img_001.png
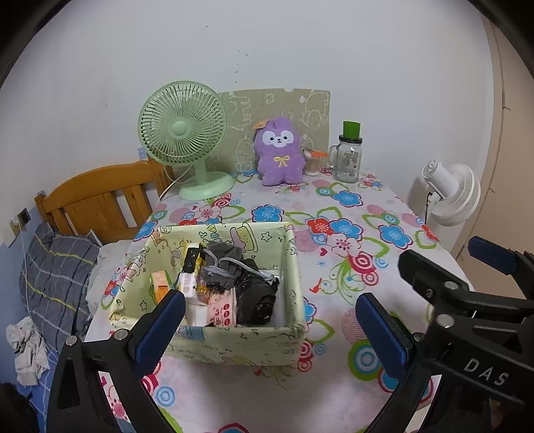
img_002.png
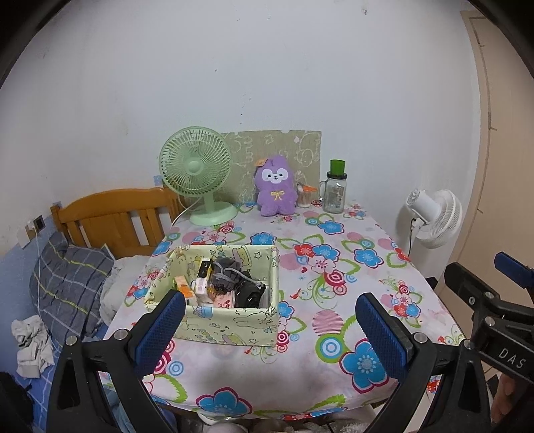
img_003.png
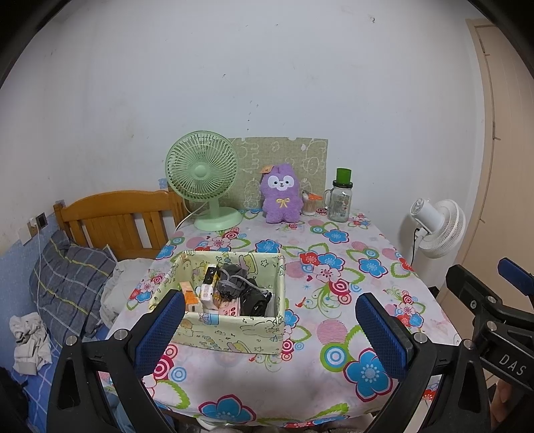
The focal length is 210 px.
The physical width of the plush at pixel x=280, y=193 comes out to 4.9 in.
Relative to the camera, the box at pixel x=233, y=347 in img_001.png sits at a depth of 6.3 in.
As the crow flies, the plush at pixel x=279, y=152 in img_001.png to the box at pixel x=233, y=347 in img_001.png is 20.1 in.
